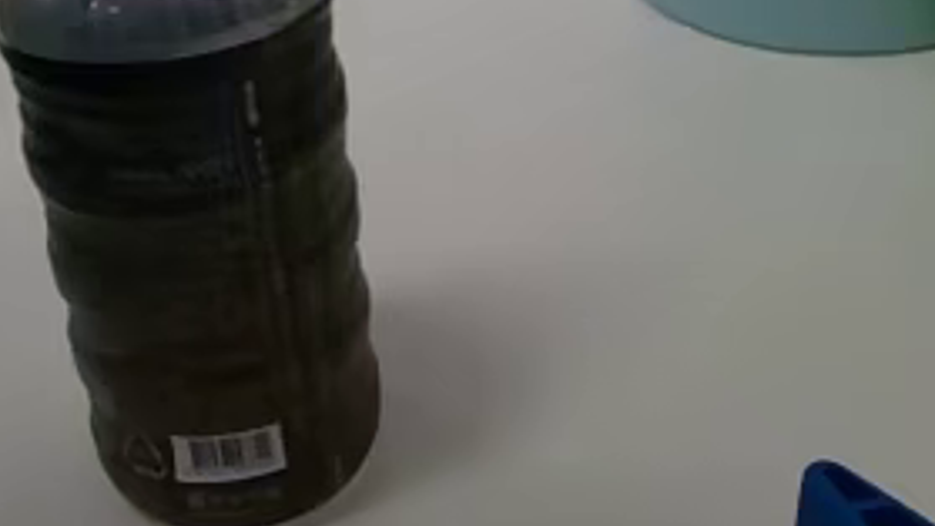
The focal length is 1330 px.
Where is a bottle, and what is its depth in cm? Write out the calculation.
Pixel: (162, 18)
Opposite edges: (20, 113), (339, 68)
Size in the image = sqrt((339 - 20)^2 + (113 - 68)^2) = 322 px
True size: about 6.3 cm
Depth = focal length * true size / size in the image = 1330 * 6.3 / 322 = 26.0 cm
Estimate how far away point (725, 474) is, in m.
0.296
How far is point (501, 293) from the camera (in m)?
0.365
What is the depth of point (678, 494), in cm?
29.2
